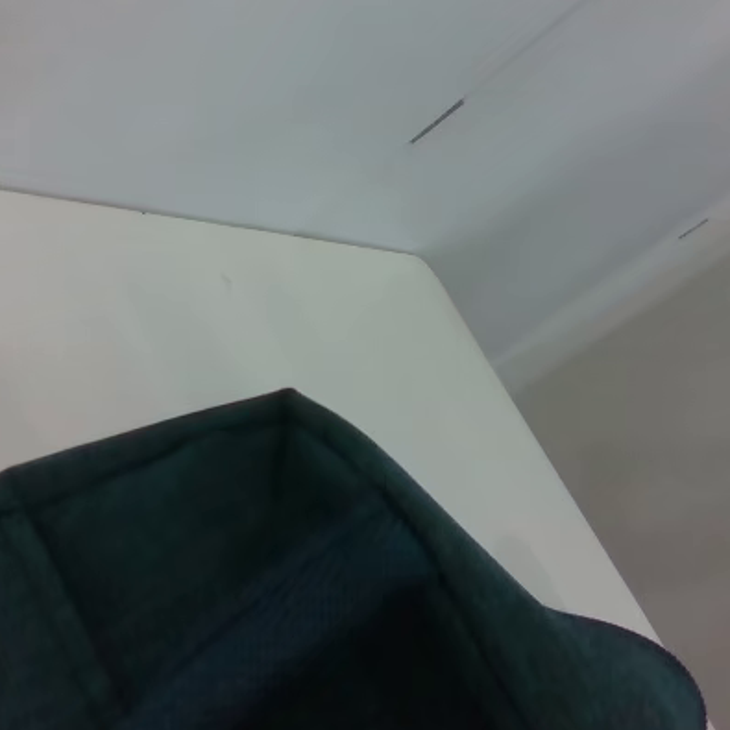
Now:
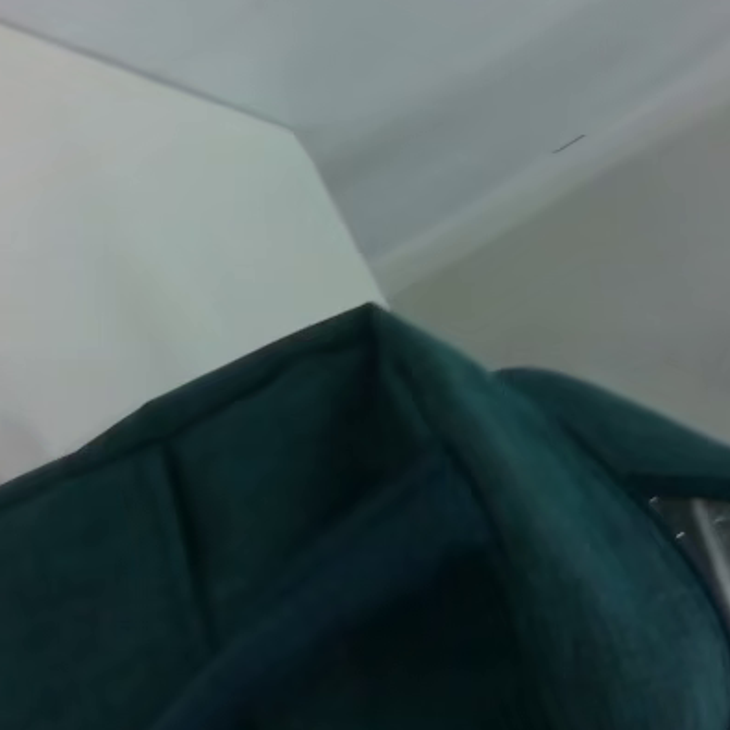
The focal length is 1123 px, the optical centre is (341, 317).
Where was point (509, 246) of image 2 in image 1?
[647, 324]
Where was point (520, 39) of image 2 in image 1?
[622, 154]
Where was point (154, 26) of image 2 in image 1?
[295, 195]
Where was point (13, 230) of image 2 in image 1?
[194, 380]
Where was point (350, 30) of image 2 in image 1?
[462, 172]
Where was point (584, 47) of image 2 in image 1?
[688, 150]
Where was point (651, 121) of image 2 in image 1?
out of view
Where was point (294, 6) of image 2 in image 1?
[411, 162]
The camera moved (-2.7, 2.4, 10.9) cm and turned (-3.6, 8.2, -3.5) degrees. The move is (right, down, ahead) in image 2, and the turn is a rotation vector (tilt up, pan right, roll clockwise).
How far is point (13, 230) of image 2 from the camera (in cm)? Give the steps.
Same point in image 1: (194, 380)
Lens distortion: small
Corrected for the turn = (194, 380) rotated by (3.6, -8.2, 3.5) degrees = (25, 296)
Disparity in y = 296 − 230 = 66 px
Pixels from centre = 296 − 317 = -21 px
Depth = (focal length × move down − pixels from centre × move ahead) / disparity = (1123 × 2.4 − (-21) × 10.9) / 66 = (2695.2 − (-228.9)) / 66 = 2924.1 / 66 = 44.3 cm
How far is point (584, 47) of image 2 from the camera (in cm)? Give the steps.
Same point in image 1: (688, 150)
Lens distortion: small
Corrected for the turn = (688, 150) rotated by (3.6, -8.2, 3.5) degrees = (532, 100)
Disparity in y = 100 − 47 = 53 px
Pixels from centre = 100 − 317 = -217 px
Depth = (focal length × move down − pixels from centre × move ahead) / disparity = (1123 × 2.4 − (-217) × 10.9) / 53 = (2695.2 − (-2365.3)) / 53 = 5060.5 / 53 = 95.5 cm
